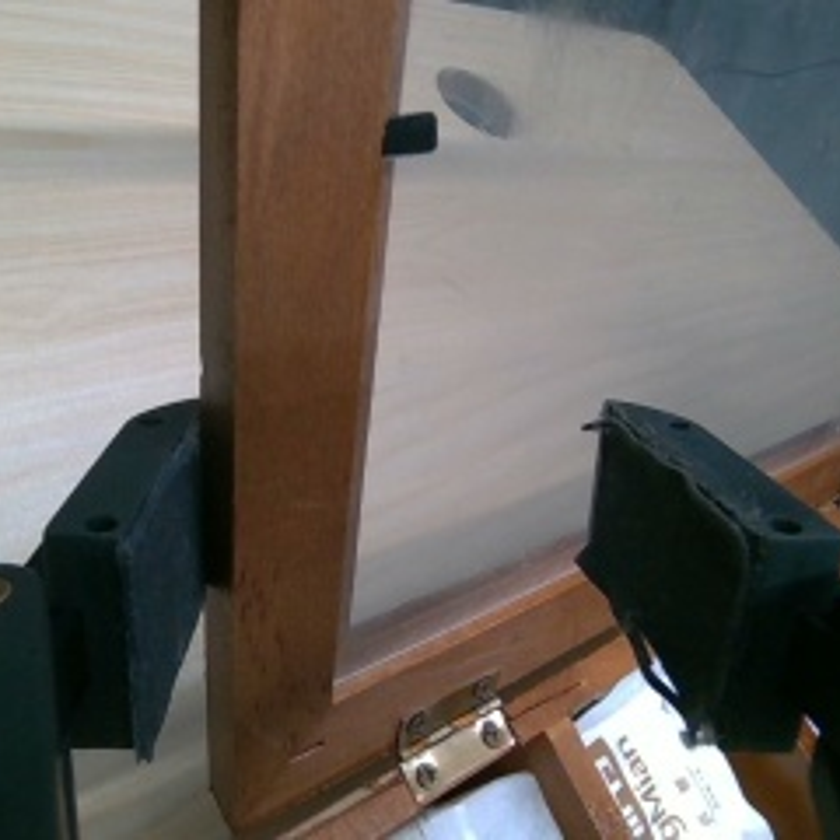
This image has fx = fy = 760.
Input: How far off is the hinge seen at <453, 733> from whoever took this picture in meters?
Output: around 0.136 m
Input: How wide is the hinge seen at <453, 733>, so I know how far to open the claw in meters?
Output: around 0.013 m
